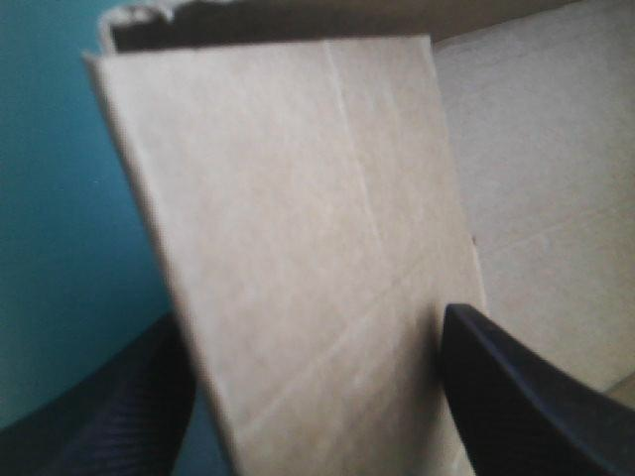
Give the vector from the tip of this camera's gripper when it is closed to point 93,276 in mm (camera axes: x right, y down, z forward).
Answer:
(-116, 1, 138)

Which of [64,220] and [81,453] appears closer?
[81,453]

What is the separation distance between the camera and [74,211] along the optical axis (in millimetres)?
260

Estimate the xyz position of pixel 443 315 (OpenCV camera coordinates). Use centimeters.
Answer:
(3.7, 2.9, 14.0)

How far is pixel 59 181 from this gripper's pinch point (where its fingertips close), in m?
0.200

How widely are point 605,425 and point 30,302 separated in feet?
0.848

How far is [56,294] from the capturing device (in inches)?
9.96

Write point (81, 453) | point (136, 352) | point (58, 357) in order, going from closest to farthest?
point (81, 453) → point (136, 352) → point (58, 357)

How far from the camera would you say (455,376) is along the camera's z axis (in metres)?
0.109

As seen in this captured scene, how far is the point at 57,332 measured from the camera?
251mm

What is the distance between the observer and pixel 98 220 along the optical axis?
0.858 ft

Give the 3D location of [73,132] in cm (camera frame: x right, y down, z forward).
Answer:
(-12.8, -4.4, 26.4)

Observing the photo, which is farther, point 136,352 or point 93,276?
point 93,276

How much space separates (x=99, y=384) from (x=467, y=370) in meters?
0.071

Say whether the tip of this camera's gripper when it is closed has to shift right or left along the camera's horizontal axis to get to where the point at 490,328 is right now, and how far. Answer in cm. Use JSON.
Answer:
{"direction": "right", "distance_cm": 3.5}

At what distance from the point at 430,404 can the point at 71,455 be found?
87 mm

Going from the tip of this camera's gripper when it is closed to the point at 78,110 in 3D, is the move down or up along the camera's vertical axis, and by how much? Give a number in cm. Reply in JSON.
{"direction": "up", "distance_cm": 8.7}

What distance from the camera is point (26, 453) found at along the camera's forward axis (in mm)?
64

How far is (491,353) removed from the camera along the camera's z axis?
0.299 feet

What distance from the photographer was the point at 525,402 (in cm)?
7.8

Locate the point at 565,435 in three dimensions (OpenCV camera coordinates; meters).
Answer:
(0.033, 0.030, 0.066)

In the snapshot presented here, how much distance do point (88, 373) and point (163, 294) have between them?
52mm

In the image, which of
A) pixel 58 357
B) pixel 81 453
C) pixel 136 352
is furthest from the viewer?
pixel 58 357

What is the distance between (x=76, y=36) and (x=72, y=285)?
0.135 metres

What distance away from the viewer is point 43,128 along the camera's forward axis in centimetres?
26.1
